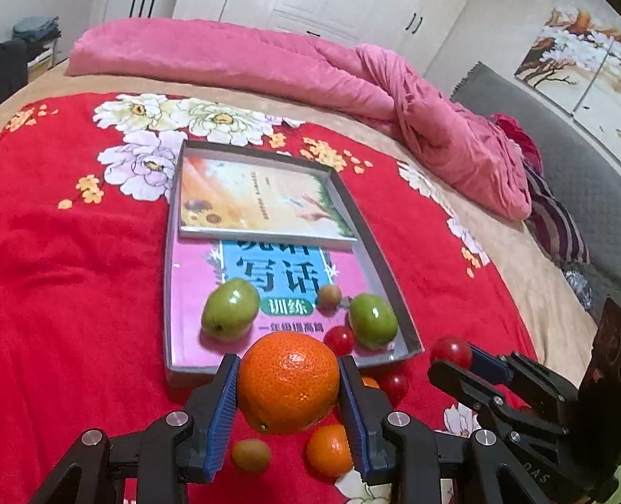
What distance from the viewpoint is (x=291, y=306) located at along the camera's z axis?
26.7cm

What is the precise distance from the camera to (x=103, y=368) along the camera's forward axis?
160mm

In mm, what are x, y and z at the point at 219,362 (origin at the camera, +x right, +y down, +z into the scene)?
(-68, 82, 202)

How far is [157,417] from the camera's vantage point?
15.6 centimetres

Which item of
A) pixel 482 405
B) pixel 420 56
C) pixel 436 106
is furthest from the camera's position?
pixel 420 56

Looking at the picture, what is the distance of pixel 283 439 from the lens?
18.6 centimetres

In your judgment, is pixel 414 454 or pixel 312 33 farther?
pixel 312 33

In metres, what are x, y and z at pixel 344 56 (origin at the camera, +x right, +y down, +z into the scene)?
(0.146, -0.781, 0.975)

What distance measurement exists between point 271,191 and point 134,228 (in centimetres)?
17.6

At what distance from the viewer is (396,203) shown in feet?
1.579

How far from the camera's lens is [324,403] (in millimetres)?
96

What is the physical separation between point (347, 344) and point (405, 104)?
746 mm

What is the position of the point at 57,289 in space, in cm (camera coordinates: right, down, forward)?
(-21.8, 2.5, 18.3)

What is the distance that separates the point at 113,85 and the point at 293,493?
75.6 centimetres

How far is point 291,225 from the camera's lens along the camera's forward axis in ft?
1.076

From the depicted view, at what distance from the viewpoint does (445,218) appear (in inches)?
20.63

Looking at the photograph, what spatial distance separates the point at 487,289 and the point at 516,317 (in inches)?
2.98

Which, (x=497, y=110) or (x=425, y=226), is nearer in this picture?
(x=425, y=226)

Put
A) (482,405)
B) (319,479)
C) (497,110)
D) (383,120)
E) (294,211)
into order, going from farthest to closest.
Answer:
(497,110) → (383,120) → (294,211) → (319,479) → (482,405)

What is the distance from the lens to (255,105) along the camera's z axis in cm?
59.5

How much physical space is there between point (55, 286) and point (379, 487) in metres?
0.330

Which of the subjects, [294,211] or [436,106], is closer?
[294,211]

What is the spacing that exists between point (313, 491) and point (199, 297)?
0.603ft
